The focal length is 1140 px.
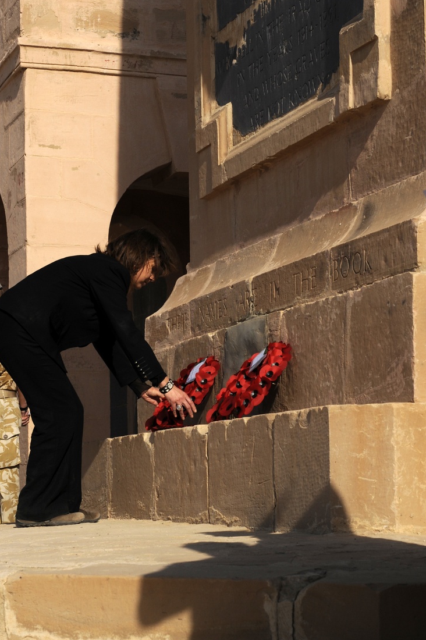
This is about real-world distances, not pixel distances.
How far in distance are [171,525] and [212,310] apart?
5.96 ft

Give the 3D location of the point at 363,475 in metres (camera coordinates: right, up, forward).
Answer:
(0.61, -0.63, 4.60)

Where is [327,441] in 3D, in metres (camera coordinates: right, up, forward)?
(0.47, -0.49, 4.61)

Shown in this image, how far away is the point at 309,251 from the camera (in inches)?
243

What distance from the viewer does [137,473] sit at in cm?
674

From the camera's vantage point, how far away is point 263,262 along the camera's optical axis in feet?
22.3

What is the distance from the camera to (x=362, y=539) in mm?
4267

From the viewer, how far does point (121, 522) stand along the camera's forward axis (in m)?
6.15

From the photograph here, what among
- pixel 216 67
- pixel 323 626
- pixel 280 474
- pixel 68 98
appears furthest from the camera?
pixel 68 98

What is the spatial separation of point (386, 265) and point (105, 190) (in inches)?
224

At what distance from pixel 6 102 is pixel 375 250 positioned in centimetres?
643

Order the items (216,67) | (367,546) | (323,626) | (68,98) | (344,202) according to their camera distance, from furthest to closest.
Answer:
(68,98) → (216,67) → (344,202) → (367,546) → (323,626)

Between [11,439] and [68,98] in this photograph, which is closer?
[11,439]

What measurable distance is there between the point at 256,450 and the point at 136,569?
186 cm

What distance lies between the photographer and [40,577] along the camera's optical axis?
349 cm

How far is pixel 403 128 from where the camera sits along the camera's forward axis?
5620mm

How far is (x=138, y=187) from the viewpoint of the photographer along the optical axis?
460 inches

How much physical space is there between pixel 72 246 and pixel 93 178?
0.69 metres

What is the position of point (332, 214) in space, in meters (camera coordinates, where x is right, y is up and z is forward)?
(0.64, 0.56, 6.16)

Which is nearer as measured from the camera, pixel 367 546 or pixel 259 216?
pixel 367 546

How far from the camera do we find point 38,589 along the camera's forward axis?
3476mm

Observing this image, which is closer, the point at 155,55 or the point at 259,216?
the point at 259,216

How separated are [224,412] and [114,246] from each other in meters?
1.08
